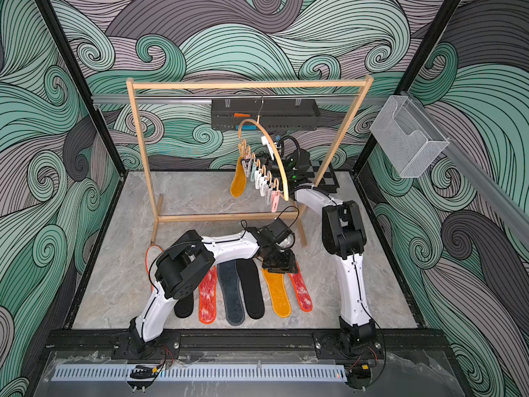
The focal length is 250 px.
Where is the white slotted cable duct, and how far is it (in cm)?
(326, 371), 71.3 cm
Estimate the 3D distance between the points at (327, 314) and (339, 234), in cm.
35.7
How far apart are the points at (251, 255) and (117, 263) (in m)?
0.564
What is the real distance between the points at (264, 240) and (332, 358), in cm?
41.5
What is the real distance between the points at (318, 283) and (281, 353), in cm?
26.5
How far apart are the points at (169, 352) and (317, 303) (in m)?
0.496
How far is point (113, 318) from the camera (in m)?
0.805
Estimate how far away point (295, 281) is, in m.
0.848
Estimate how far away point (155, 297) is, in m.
0.567
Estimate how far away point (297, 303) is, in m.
0.817
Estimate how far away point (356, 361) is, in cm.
72.1
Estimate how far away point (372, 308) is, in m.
0.823
